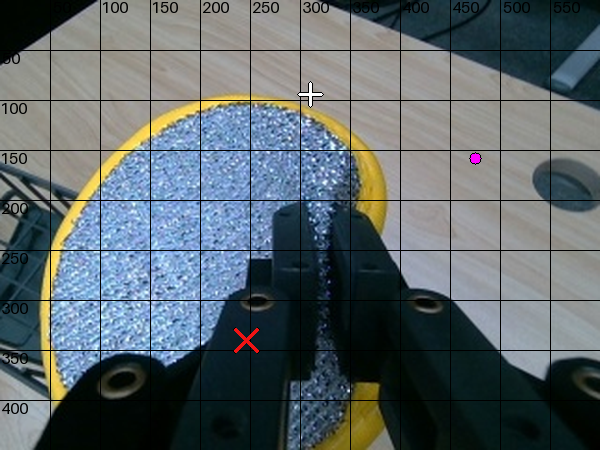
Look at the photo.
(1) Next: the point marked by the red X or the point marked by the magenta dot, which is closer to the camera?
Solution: the point marked by the red X
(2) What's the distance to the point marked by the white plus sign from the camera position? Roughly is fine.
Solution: roughly 38 cm
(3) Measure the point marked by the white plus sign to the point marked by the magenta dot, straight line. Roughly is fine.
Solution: roughly 16 cm
